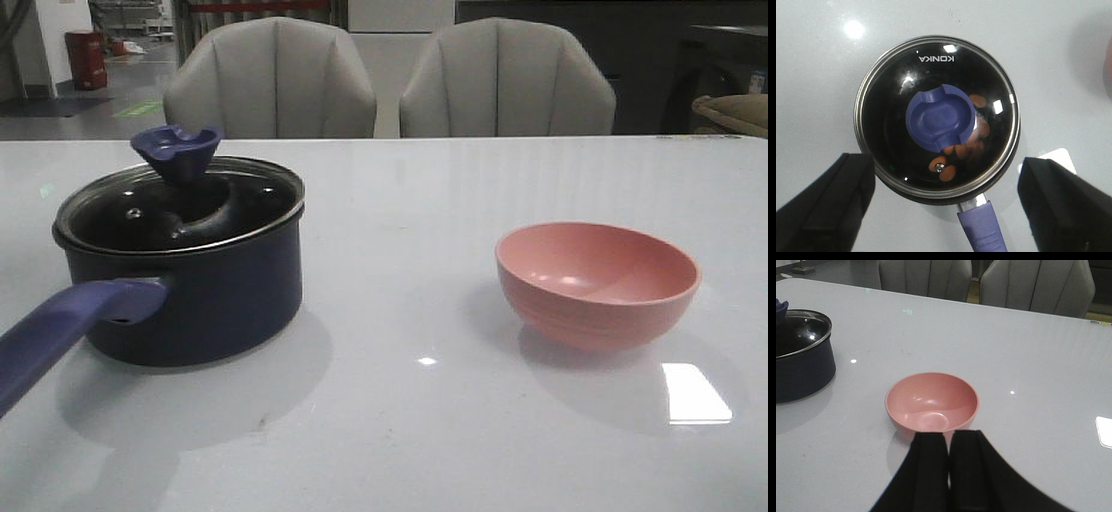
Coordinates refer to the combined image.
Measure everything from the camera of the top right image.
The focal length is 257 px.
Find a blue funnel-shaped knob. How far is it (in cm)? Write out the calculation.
Position in the image: (941, 118)
Endpoints: (907, 130), (974, 106)
Size in the image = √((974 - 907)² + (130 - 106)²) = 71 px
Real size ≈ 6.2 cm
Depth = focal length · real size / size in the image = 257 · 6.2 / 71 = 22.4 cm
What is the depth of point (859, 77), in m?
0.37
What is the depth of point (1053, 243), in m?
0.08
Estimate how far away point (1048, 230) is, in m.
0.08
